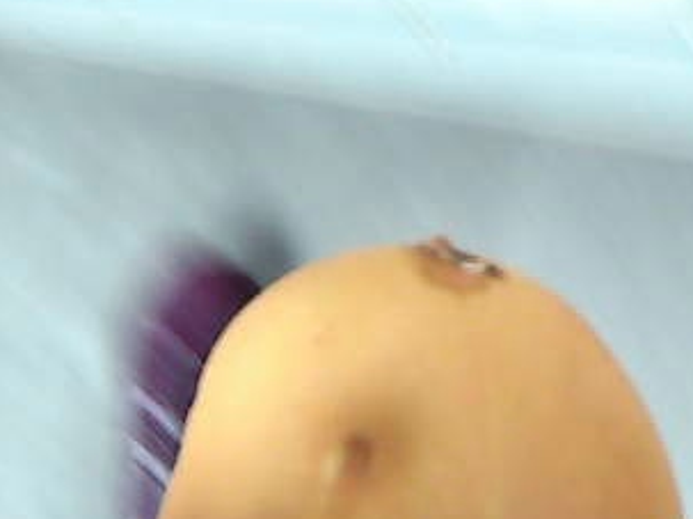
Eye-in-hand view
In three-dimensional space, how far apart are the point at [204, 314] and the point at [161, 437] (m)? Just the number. 0.042
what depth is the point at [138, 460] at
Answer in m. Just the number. 0.337
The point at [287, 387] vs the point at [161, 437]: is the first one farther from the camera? no
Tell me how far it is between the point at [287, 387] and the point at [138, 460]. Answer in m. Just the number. 0.246
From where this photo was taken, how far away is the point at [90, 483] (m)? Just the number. 0.409
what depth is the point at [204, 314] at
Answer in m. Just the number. 0.328
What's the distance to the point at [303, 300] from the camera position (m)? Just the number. 0.112
